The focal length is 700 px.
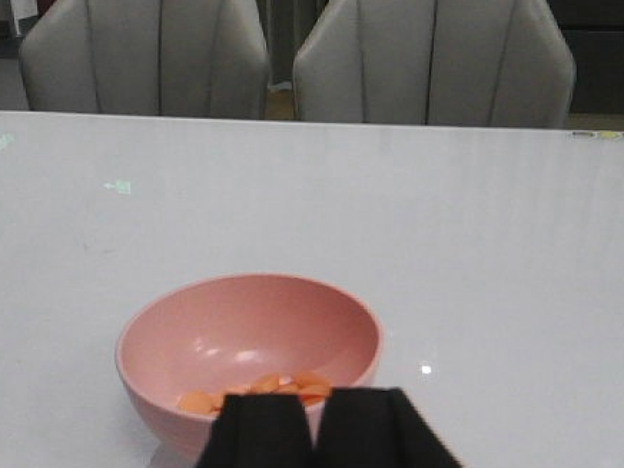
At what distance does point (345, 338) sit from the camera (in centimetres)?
40.6

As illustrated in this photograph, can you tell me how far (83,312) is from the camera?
49.3 cm

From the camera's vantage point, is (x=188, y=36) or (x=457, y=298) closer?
(x=457, y=298)

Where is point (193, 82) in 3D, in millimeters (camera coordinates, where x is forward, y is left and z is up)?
(1356, 227, 291)

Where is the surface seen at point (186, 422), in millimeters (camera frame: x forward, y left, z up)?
(307, 55, -83)

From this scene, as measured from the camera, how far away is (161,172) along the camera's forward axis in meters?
0.749

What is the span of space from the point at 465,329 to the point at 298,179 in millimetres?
309

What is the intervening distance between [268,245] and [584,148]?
1.382ft

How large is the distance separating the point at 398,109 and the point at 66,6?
2.117 ft

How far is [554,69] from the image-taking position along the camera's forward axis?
3.802 feet

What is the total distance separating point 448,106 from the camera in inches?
50.81

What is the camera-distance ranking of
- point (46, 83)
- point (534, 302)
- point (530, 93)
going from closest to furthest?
point (534, 302)
point (530, 93)
point (46, 83)

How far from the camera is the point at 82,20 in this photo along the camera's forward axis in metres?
1.334

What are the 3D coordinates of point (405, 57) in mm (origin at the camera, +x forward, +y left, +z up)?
(1285, -170, 319)

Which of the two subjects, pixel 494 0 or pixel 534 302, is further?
pixel 494 0

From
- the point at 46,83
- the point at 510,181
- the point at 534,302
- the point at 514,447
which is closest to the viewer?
the point at 514,447

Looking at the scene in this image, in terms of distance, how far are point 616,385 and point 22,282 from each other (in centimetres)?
41.9

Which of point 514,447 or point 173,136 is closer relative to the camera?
point 514,447

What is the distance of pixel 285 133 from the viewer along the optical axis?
0.870 m

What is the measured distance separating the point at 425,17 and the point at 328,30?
185 mm

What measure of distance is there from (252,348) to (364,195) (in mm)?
294

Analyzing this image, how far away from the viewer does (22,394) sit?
40.9 cm

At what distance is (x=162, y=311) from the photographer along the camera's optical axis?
1.318 feet
